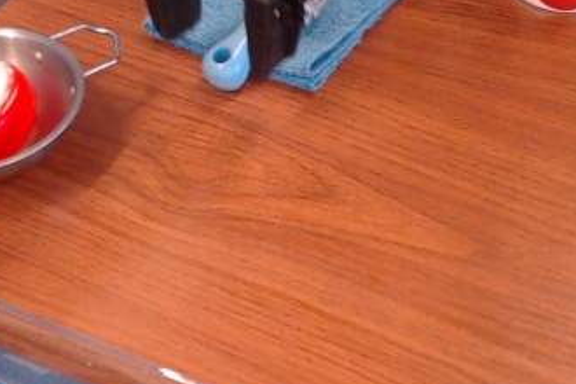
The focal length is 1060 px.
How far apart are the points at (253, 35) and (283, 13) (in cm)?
1.8
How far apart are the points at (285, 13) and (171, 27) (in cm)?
7.5
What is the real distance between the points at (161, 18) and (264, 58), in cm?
6.2
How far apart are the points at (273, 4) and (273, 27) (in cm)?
1.2
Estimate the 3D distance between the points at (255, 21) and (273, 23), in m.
0.009
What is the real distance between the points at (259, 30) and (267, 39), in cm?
0.5
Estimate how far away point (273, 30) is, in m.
0.459
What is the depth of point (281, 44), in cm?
48.7
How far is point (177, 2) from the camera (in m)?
0.503
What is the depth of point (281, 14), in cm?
45.8
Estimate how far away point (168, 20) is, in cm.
50.3
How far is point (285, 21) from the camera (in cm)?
46.3
